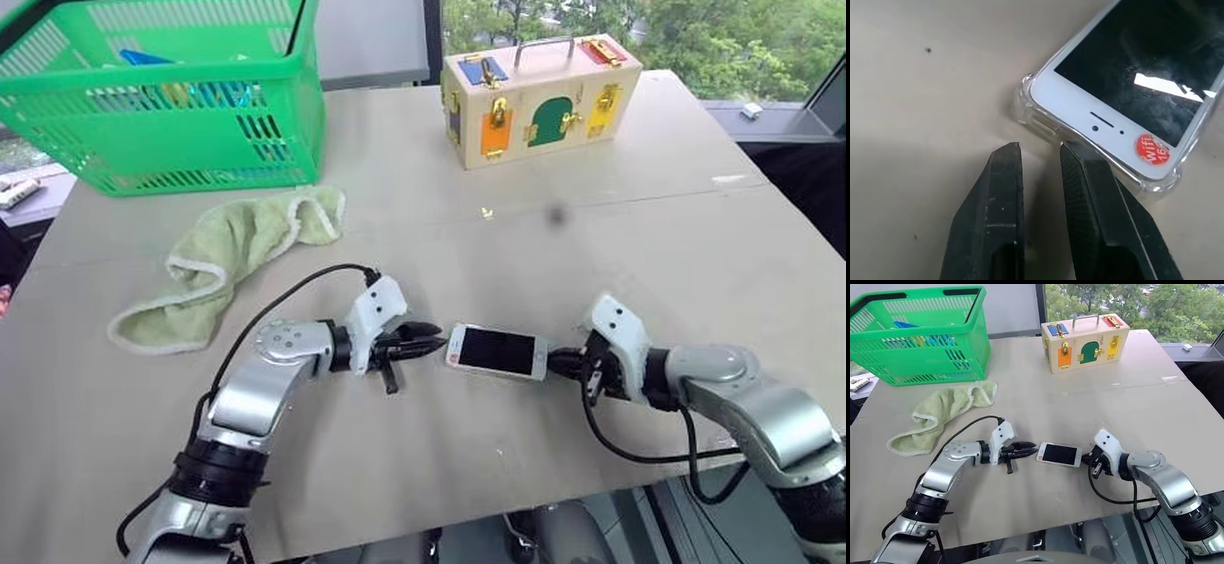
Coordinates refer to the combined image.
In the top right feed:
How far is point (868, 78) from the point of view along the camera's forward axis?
106 mm

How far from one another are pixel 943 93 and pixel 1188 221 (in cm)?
9.4

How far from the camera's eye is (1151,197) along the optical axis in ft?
0.333

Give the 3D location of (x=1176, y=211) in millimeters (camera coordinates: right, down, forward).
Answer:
(46, 24, 104)

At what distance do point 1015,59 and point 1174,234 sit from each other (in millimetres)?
84

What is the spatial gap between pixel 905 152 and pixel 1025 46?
2.56 inches

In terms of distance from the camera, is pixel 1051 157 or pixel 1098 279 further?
pixel 1051 157

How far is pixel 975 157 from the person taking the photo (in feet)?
0.327

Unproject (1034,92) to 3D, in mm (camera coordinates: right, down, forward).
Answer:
(-1, -16, 106)

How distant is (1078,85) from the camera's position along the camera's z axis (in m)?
0.112

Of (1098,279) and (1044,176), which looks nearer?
(1098,279)

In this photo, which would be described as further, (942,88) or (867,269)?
(942,88)

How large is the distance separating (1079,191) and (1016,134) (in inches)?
1.47

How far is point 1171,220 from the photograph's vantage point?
10.2 cm

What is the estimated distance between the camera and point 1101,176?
0.264ft

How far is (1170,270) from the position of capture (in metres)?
0.059

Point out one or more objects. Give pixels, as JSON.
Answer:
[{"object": "clear plastic phone case", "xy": [1029, 109]}]

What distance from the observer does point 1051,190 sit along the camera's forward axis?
100 mm
